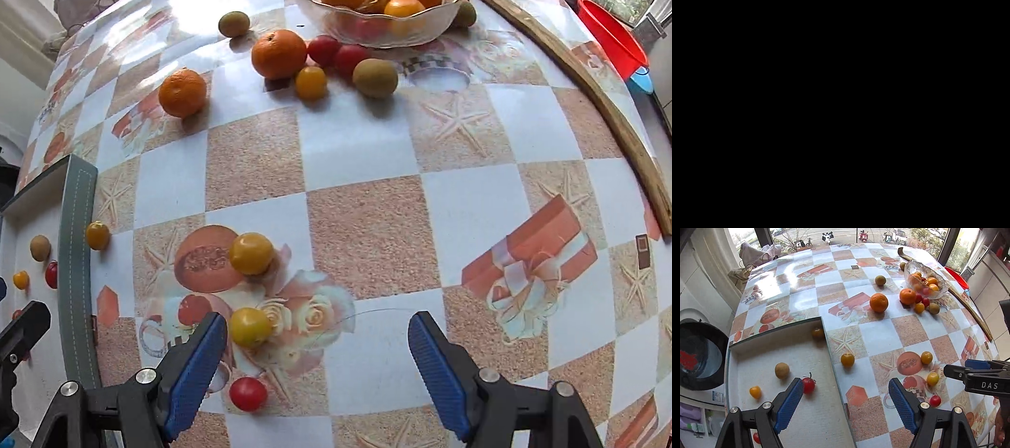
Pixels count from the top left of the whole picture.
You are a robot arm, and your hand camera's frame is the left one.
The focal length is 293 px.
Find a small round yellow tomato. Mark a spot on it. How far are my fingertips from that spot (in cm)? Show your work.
Where the fingertips would meet: pixel (319, 321), depth ≈ 12.9 cm
Small round yellow tomato: pixel (250, 327), depth ≈ 13.8 cm
Forward = object depth - fingertip depth = 13.8 - 12.9 = 0.9 cm
Right of the fingertips ≈ -3.4 cm
Down from the fingertips ≈ 0.6 cm
Total distance = sqrt(forward^2 + right^2 + down^2) = sqrt(0.9^2 + (-3.4)^2 + 0.6^2) = 3.6 cm
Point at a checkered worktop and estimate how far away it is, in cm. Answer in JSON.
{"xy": [371, 225], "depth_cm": 15.5}
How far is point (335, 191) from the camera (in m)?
0.162
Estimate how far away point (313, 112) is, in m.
0.174
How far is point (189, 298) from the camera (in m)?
0.167
